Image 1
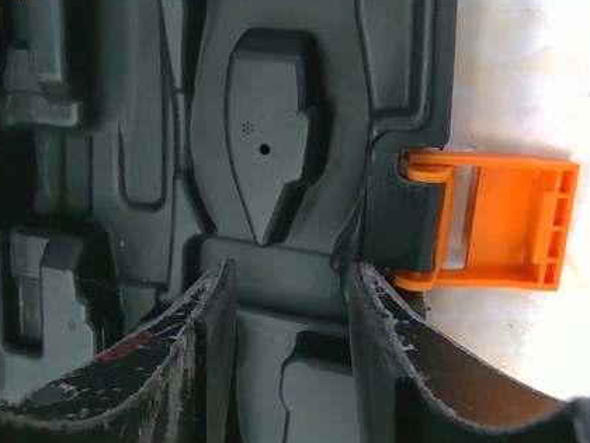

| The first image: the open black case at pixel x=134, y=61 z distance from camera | 17.8 centimetres |
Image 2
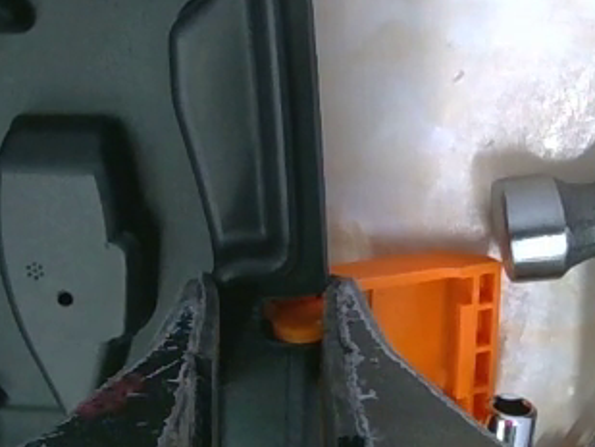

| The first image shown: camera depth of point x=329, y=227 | 17.4 centimetres |
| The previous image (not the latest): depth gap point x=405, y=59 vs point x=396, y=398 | 6.7 centimetres |
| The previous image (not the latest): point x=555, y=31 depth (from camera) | 15.7 centimetres |
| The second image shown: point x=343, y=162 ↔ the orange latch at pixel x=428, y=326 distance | 3.7 centimetres |
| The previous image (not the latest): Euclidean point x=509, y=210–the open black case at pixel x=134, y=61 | 11.6 centimetres |
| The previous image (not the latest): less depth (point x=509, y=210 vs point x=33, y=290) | Point x=509, y=210 |
